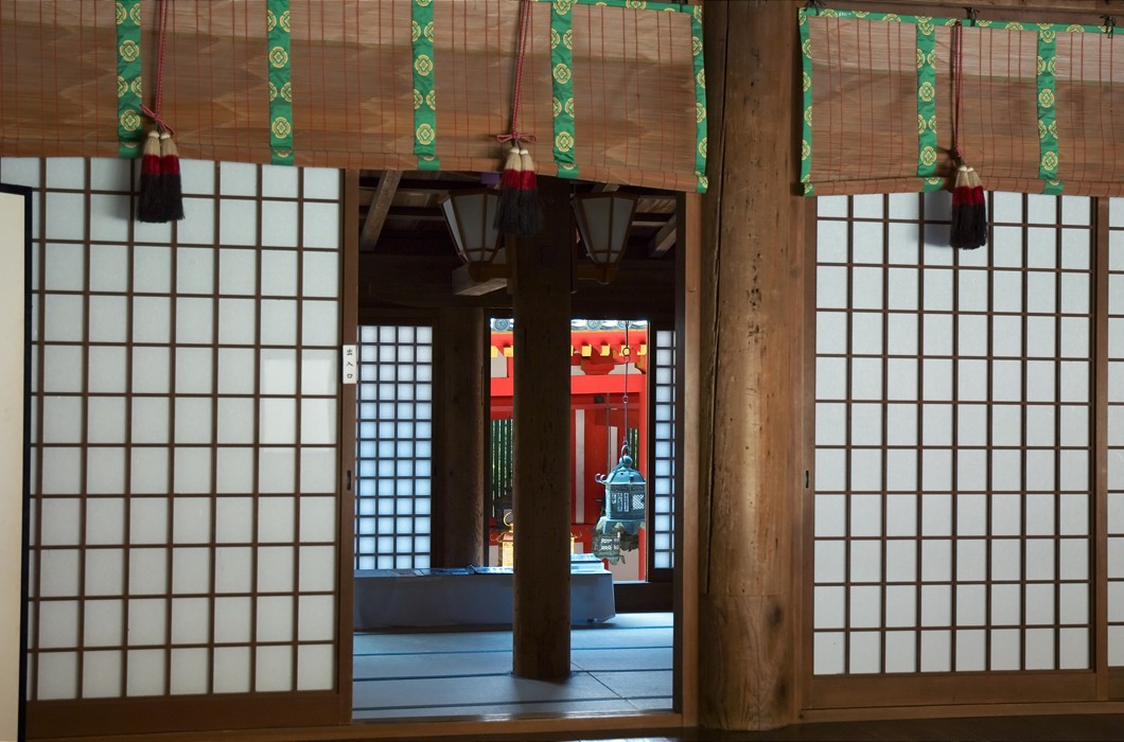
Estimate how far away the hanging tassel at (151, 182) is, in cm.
371.7
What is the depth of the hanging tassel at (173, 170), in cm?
373.8
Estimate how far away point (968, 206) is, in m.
4.238
